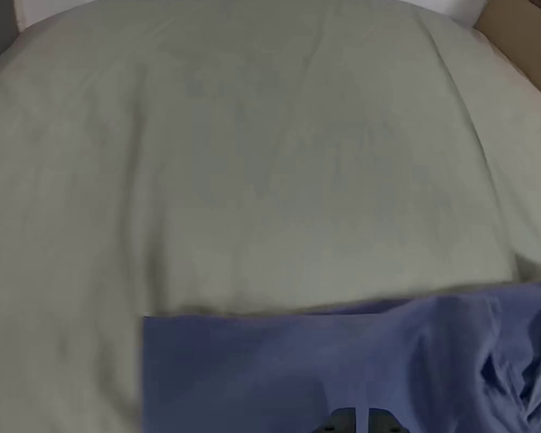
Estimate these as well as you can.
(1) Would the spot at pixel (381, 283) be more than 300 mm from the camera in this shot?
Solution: No
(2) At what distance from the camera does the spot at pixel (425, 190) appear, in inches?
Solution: 9.7 in
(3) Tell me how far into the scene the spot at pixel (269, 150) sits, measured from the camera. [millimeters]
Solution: 264 mm
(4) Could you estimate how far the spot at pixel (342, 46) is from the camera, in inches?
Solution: 16.8 in
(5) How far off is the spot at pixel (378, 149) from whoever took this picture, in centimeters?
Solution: 27.5 cm
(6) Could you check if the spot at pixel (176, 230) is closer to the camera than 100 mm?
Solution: No
